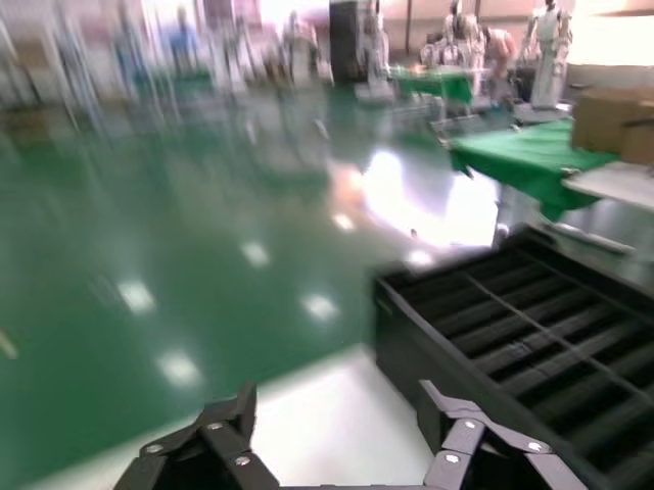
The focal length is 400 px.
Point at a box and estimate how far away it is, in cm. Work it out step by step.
Pixel: (603, 111)
Endpoints: (610, 153), (615, 88)
Apparent span = √((615 − 610)² + (153 − 88)²) = 65 px
Actual span ≈ 25.9 cm
Depth = focal length × actual span ÷ apparent span = 400 × 25.9 ÷ 65 = 159.4 cm
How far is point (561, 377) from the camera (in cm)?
45.3
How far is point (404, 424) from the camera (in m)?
0.54
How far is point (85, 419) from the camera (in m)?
1.49
